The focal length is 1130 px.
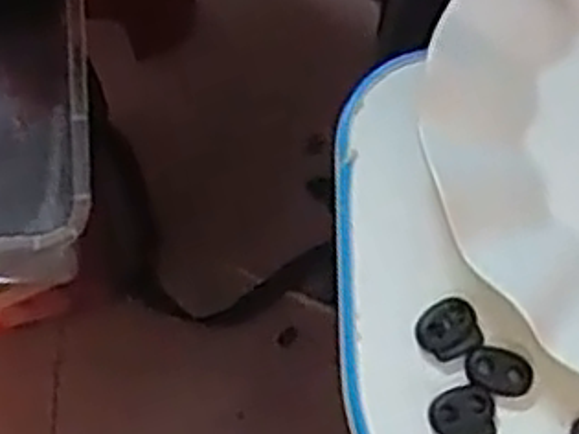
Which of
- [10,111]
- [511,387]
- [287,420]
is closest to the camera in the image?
[511,387]

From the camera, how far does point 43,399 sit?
1074mm

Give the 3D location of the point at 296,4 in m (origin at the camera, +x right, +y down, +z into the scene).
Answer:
(0.008, -0.229, 1.213)

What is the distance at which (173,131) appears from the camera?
126.6 cm

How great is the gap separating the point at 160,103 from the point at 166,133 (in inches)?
1.38

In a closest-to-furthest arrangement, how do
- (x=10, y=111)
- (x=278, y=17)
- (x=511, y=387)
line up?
(x=511, y=387) → (x=10, y=111) → (x=278, y=17)

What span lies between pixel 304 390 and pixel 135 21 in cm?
39.8

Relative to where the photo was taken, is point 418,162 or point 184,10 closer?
point 418,162

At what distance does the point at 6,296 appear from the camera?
3.065 ft

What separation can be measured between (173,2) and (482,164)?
778mm

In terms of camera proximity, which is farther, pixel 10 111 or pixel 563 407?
pixel 10 111

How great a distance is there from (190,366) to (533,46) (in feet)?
2.366

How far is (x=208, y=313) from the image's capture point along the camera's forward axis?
3.534ft

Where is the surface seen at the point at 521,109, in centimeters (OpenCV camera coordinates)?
(8.3, -3.9, 40.9)

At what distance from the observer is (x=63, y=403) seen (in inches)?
42.30

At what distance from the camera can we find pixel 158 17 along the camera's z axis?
3.732 feet

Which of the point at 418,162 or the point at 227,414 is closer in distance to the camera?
the point at 418,162

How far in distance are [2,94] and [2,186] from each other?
7.5cm

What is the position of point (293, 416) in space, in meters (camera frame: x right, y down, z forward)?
(0.003, 0.187, 1.072)

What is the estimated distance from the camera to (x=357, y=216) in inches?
15.68

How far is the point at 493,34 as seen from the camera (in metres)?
0.413

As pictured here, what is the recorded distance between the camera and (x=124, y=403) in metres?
1.078

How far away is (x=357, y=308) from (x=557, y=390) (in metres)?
0.071
